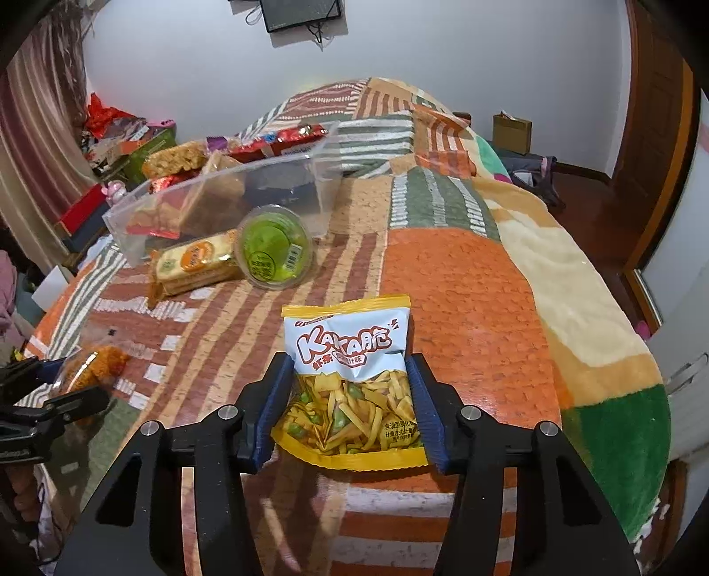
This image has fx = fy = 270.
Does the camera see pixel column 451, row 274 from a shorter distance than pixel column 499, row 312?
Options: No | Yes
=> No
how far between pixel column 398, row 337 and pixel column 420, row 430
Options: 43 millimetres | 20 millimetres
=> 43 millimetres
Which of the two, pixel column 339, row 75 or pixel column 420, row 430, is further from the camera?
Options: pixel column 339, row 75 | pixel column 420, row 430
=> pixel column 339, row 75
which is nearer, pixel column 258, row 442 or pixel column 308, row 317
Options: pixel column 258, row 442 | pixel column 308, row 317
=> pixel column 258, row 442
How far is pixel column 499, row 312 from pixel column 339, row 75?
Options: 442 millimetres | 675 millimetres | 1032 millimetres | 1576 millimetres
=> 1576 millimetres
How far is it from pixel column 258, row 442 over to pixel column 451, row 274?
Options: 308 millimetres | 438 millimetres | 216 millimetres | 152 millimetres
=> 152 millimetres
